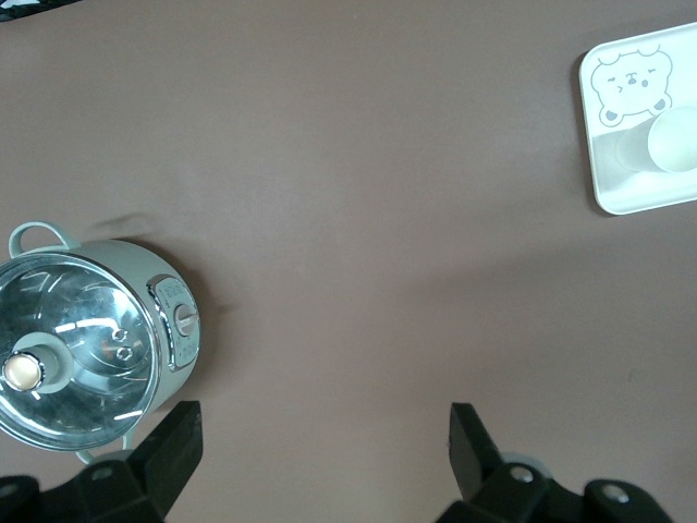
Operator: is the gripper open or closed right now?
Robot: open
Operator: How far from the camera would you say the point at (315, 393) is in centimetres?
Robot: 62 cm
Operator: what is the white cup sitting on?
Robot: the white tray with a bear drawing
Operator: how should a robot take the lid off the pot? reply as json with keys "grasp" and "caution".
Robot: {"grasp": "grip the round knob in the middle of the lid and lift straight up", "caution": "go gently, the lid is see-through and may be glass, and it could be hot"}
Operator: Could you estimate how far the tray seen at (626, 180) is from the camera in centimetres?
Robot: 56 cm
